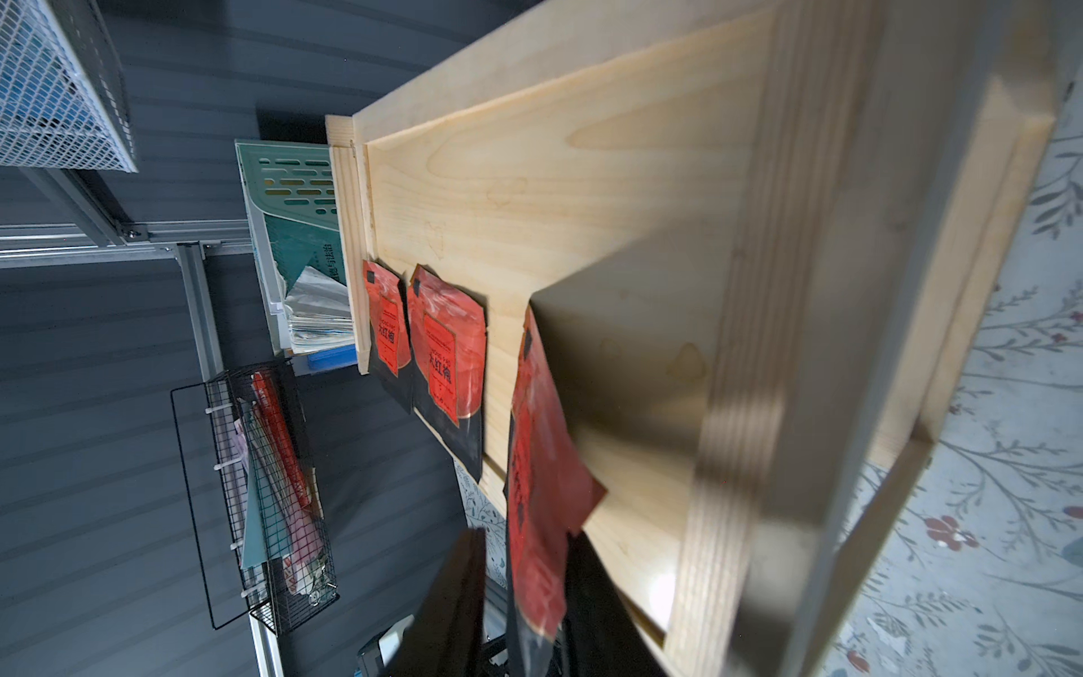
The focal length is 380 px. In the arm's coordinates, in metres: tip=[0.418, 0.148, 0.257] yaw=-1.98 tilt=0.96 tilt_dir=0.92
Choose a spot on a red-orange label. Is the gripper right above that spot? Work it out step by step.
Red-orange label: pixel (441, 339)
Going straight down, the gripper lands at: (616, 495)
Offset right in the picture ≈ -0.108 m
Offset up in the picture ≈ 0.021 m
Picture right, in the arm's axes = (cos(yaw), sin(yaw)) = (cos(-1.98), sin(-1.98)) = (-0.398, -0.917)
Picture up, in the arm's axes = (-sin(yaw), cos(yaw)) = (0.917, -0.398)
Move = offset right × picture right + offset up × picture up = -0.108 × (-0.398, -0.917) + 0.021 × (0.917, -0.398) = (0.062, 0.091) m
Target = tip + move = (0.418, 0.148) + (0.062, 0.091) = (0.480, 0.239) m
Length of the move = √(0.062² + 0.091²) = 0.110 m
Lined up (within 0.02 m)? 0.110 ≥ 0.02, so no
